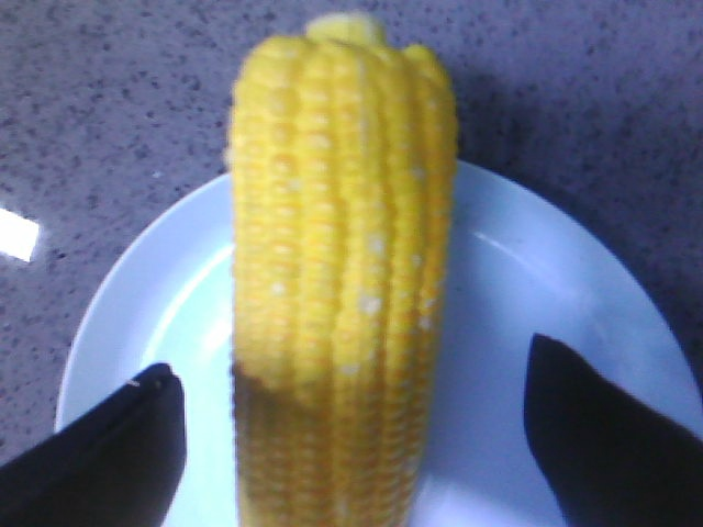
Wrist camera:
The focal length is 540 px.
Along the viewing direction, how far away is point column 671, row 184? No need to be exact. roughly 6 inches
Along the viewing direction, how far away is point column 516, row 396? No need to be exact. roughly 6 inches
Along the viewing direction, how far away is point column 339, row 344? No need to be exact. roughly 4 inches
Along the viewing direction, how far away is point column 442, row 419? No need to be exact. roughly 6 inches
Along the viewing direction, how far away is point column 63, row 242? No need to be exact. roughly 8 inches
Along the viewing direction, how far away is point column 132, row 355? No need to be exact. roughly 7 inches
